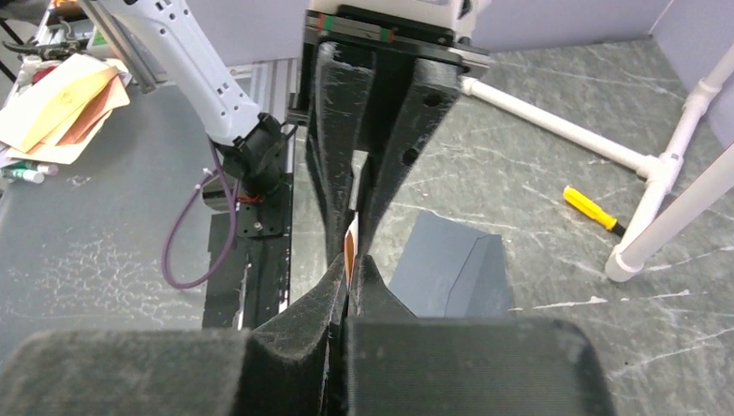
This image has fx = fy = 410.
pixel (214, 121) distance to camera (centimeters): 50.7
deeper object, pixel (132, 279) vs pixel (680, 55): pixel (680, 55)
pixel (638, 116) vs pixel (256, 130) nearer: pixel (256, 130)
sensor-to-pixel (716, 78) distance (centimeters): 64.0
